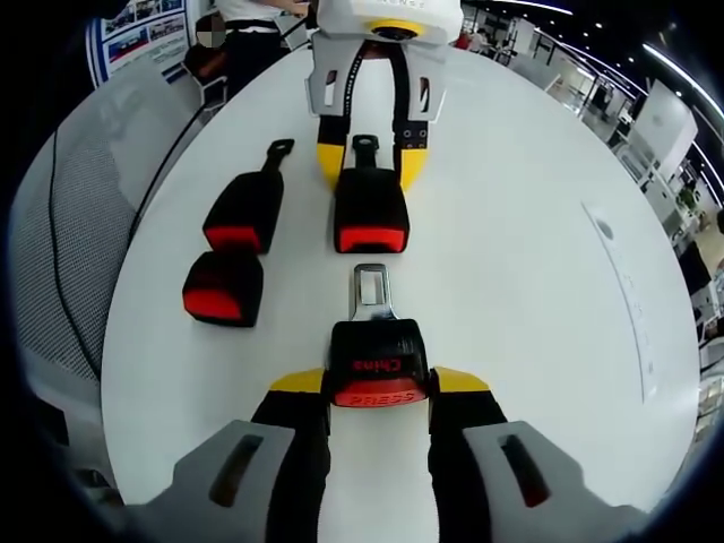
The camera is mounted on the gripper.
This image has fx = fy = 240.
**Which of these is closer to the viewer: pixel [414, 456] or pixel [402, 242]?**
From the camera's viewpoint, the closer of pixel [414, 456] and pixel [402, 242] is pixel [414, 456].

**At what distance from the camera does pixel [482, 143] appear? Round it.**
The camera depth at pixel [482, 143] is 28 centimeters.

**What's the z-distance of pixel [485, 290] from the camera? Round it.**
Pixel [485, 290] lies at roughly 17 centimeters from the camera.

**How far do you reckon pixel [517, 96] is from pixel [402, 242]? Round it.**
The Euclidean distance from pixel [517, 96] to pixel [402, 242] measures 70 centimeters.

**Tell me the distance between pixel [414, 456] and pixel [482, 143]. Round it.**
Pixel [414, 456] and pixel [482, 143] are 36 centimeters apart.

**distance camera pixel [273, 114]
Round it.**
The image puts pixel [273, 114] at a depth of 29 centimeters.

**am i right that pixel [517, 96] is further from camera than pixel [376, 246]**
Yes.

